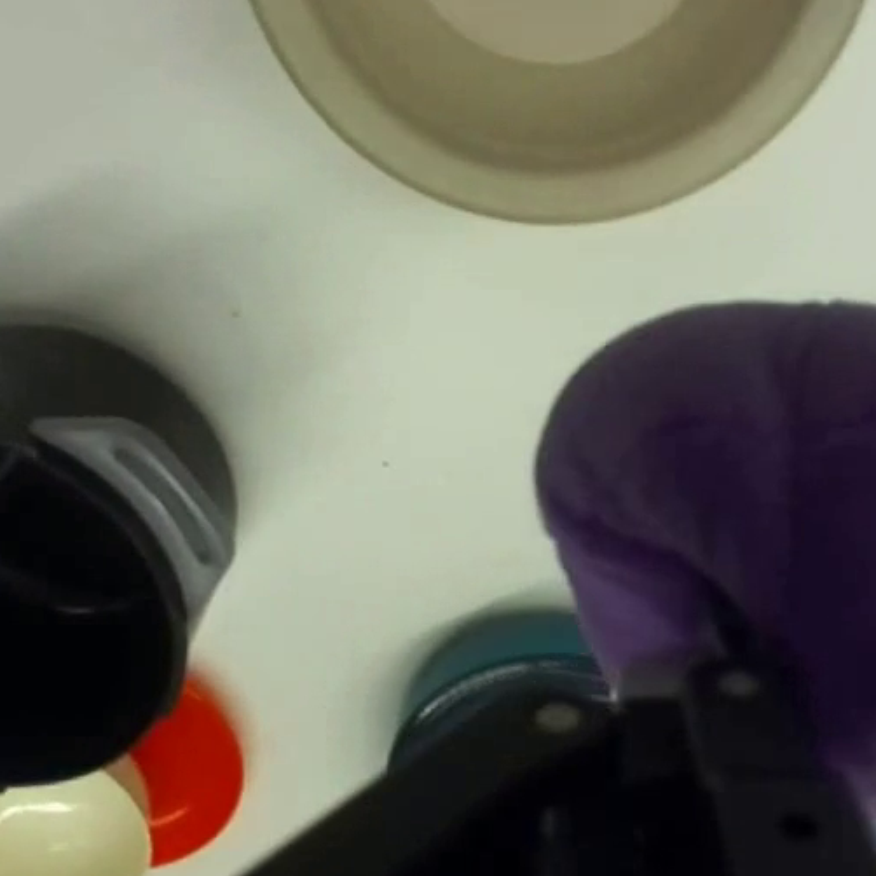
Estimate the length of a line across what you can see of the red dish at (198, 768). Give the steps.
True size: about 3.5 cm
Edges: (142, 779), (245, 757)
Apparent size = sqrt((245 - 142)^2 + (779 - 757)^2) = 105 px
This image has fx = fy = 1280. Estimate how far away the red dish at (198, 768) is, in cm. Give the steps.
Depth = focal length * true size / apparent size = 1280 * 3.5 / 105 = 42.7 cm
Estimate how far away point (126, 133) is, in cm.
36.2
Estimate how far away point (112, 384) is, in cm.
36.3
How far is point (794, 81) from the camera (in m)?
0.325
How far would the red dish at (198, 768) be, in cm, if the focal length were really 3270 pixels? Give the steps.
Depth = focal length * true size / apparent size = 3270 * 3.5 / 105 = 109.0 cm
